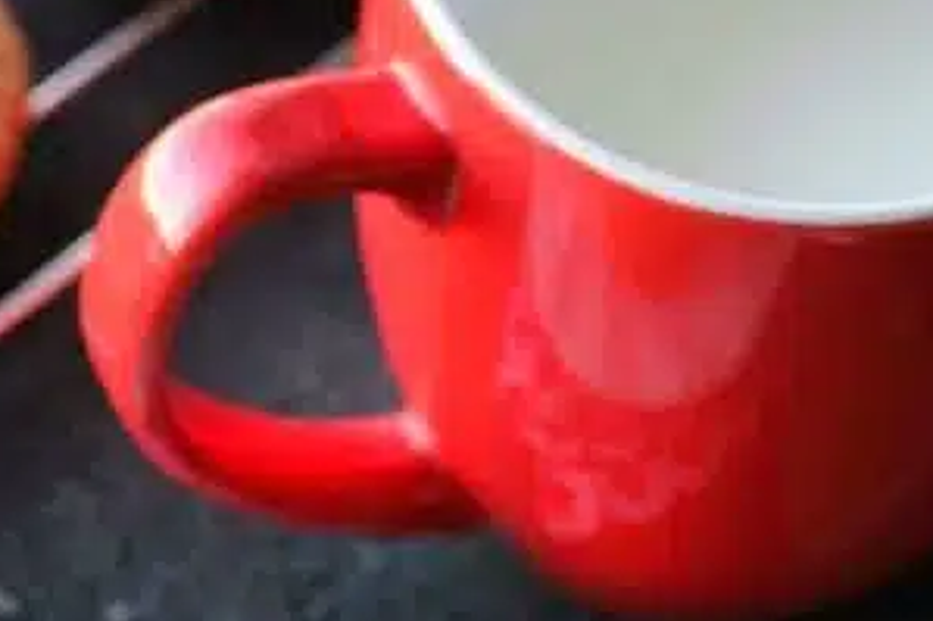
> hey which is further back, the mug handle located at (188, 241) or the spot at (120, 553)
The spot at (120, 553).
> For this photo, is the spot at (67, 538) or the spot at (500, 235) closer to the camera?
The spot at (500, 235).
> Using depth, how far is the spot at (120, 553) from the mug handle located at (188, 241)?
About 12.5 cm.
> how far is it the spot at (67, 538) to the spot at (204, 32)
About 10.1 cm.
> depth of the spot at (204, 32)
About 83.7 cm.
